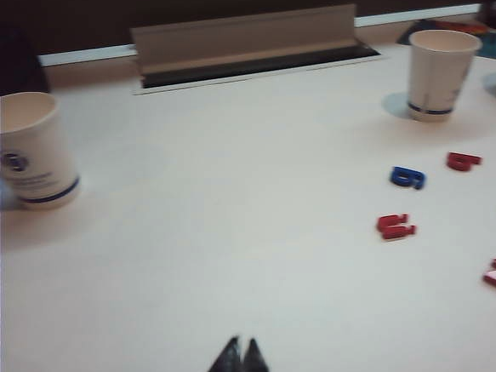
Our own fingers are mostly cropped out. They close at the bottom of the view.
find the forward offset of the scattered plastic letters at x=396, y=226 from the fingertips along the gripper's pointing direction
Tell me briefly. Roughly 20.8 cm.
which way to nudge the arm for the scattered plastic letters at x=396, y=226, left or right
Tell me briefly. Right, that's it.
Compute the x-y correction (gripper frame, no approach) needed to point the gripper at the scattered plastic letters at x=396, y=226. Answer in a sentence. Move 10.5 cm right and 9.7 cm down.
